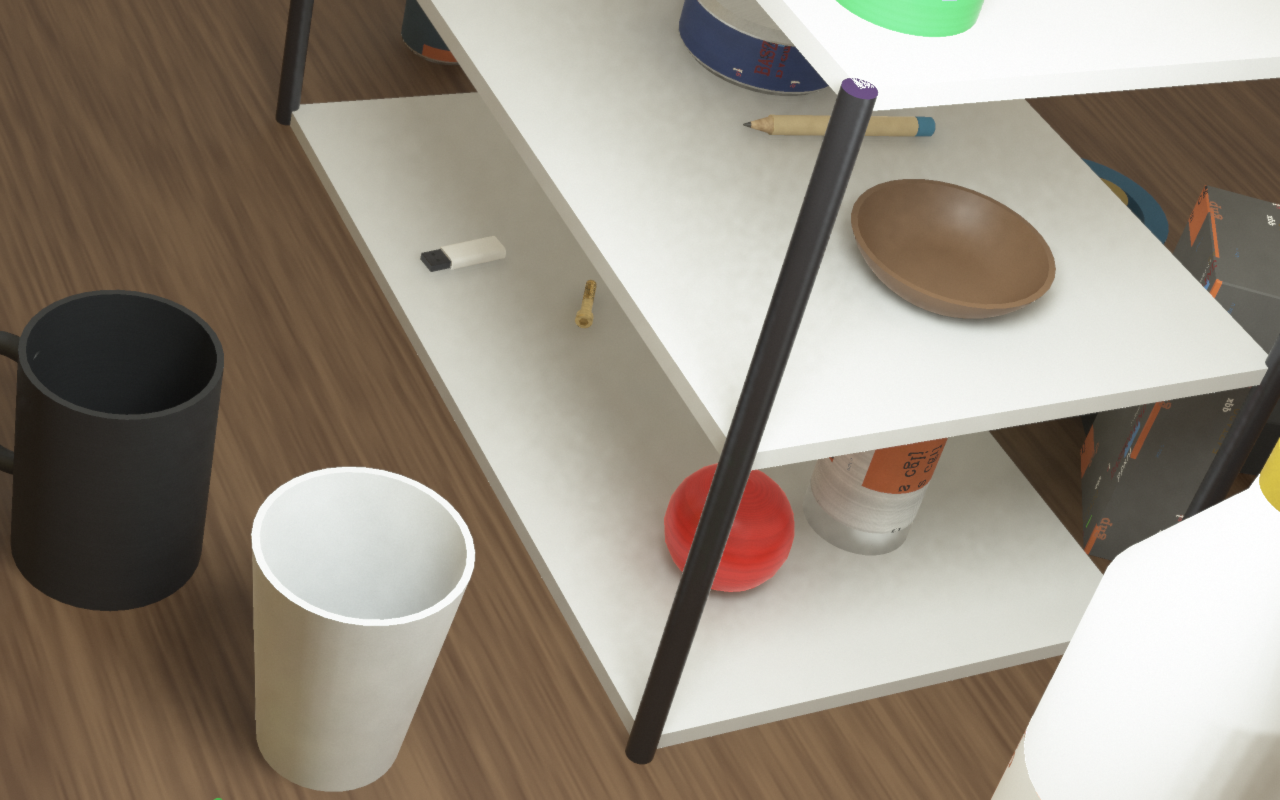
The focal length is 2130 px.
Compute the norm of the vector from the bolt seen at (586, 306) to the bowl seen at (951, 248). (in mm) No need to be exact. The bolt seen at (586, 306) and the bowl seen at (951, 248) sit about 247 millimeters from each other.
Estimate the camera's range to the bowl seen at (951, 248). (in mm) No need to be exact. Judging by eye, the bowl seen at (951, 248) is 945 millimeters from the camera.
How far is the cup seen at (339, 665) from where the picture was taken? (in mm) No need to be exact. The distance between the camera and the cup seen at (339, 665) comes out to 808 millimeters.
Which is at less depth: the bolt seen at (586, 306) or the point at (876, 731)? Of the bolt seen at (586, 306) and the point at (876, 731), nearest the camera position is the point at (876, 731).
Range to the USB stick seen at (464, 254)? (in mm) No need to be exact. The estimated depth of the USB stick seen at (464, 254) from the camera is 1139 millimeters.
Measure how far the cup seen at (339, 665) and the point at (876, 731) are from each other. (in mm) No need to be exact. The Euclidean distance from the cup seen at (339, 665) to the point at (876, 731) measures 274 millimeters.
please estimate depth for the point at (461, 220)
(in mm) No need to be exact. Seen from the camera, the point at (461, 220) lies at a depth of 1174 millimeters.
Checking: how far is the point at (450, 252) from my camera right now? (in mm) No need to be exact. Relative to the camera, the point at (450, 252) sits at a depth of 1137 millimeters.
